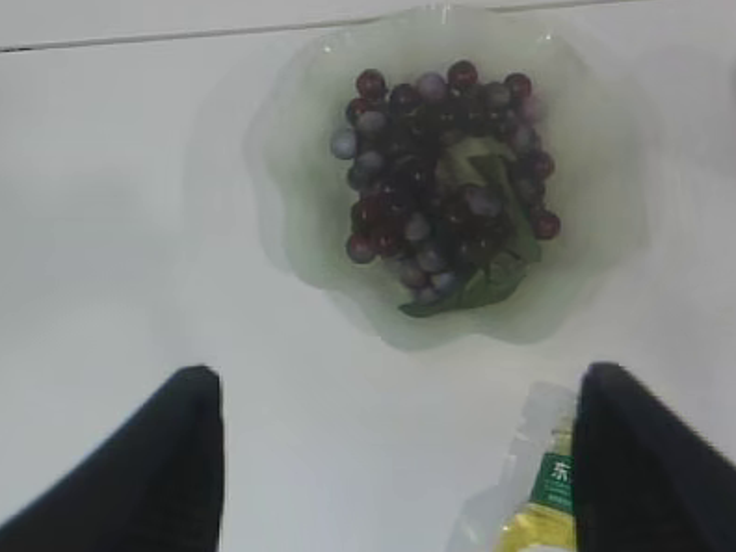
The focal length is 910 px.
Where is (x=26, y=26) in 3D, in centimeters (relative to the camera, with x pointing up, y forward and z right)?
(17.1, 62.1, -23.4)

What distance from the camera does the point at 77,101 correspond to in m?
0.60

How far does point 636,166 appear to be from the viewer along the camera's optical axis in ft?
1.74

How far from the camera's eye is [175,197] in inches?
22.83

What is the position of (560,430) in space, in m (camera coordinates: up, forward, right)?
(-0.087, 0.528, 0.109)

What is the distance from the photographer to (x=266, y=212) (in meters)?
0.58

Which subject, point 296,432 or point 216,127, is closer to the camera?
point 296,432

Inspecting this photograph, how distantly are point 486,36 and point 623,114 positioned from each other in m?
0.10

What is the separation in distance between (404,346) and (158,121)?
0.22m

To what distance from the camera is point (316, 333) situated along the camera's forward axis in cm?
55.2

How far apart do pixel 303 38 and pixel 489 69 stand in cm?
13.5

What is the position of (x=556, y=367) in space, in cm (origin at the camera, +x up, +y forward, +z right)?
(-5.3, 54.4, 11.1)

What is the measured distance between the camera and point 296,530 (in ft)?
1.70

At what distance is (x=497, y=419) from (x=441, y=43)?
23.1 cm

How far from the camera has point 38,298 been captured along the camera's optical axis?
1.840 feet

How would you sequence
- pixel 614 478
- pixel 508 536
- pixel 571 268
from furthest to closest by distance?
pixel 571 268, pixel 508 536, pixel 614 478

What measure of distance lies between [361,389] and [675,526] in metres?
0.46

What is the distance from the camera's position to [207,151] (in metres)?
0.59

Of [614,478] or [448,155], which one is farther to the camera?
[448,155]

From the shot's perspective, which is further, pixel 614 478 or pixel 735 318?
pixel 735 318

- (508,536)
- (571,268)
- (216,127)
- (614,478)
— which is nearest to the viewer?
(614,478)

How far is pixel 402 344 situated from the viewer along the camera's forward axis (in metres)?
0.55
